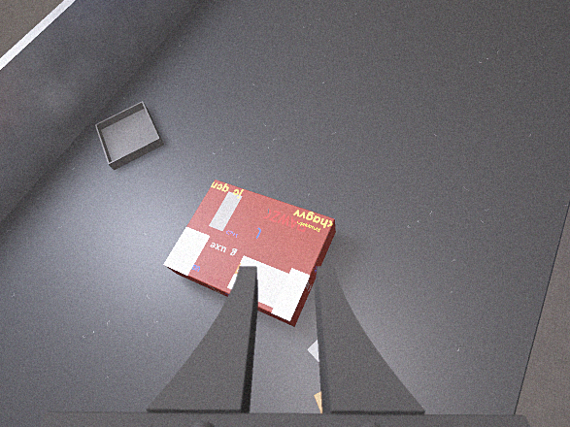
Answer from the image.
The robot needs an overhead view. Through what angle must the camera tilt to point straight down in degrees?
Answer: 29°
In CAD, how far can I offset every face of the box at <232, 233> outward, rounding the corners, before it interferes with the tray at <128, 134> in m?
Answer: 0.147 m
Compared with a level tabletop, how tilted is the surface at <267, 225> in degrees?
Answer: 0°
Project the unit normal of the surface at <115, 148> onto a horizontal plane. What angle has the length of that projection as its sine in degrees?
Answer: 0°
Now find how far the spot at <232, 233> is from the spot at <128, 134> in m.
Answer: 0.291 m
